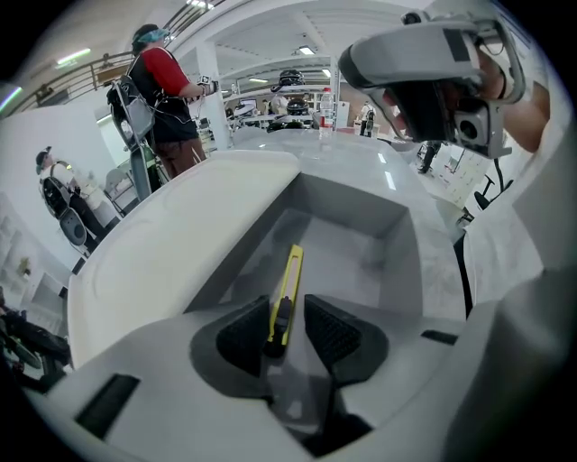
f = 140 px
Input: Measure point (187, 161) to point (311, 159), straight line.
(A) 0.386 m
(B) 0.878 m
(C) 1.325 m
(D) 0.582 m
Output: B
Input: Compute the depth of point (397, 296) in camera coordinates.
(A) 0.086 m
(B) 0.048 m
Output: A
Input: From point (215, 184), how far is point (308, 291)?
(A) 0.140 m
(B) 0.068 m
(C) 0.289 m
(D) 0.033 m
Output: A
Input: Which one is deeper in the image, point (235, 289) or point (311, 159)?
(A) point (311, 159)
(B) point (235, 289)
Output: A
Input: Which is further into the scene, point (187, 161) or point (308, 291)?
(A) point (187, 161)
(B) point (308, 291)
Output: A
